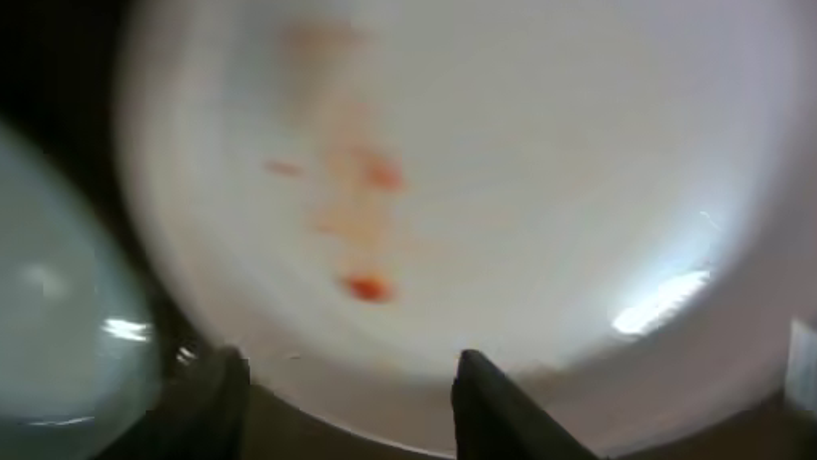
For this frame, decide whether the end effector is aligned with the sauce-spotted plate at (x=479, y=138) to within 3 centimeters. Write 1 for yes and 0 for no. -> 0
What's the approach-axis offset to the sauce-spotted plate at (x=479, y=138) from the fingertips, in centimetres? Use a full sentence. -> Only counting the approach direction, the sauce-spotted plate at (x=479, y=138) is forward of the fingertip plane by 7.2 centimeters.
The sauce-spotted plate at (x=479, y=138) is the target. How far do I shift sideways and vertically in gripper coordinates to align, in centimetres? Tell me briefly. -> Go 3.8 centimeters right and 2.0 centimeters up.
